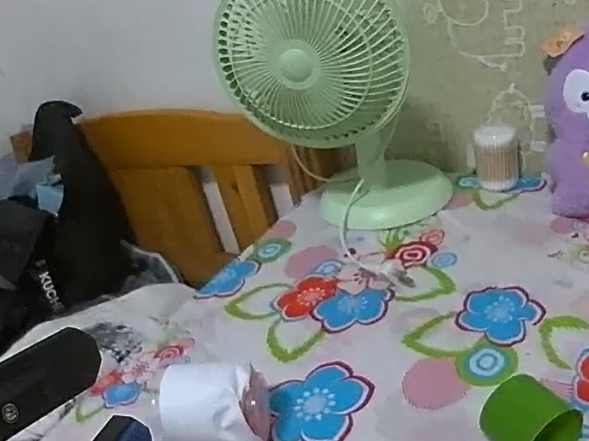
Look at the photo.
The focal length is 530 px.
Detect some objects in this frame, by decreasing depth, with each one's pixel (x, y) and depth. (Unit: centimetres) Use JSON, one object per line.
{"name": "black bag", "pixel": [87, 256], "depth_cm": 96.8}
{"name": "wooden chair", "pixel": [155, 160], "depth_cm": 94.3}
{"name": "cotton swab container", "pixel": [496, 146], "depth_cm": 63.6}

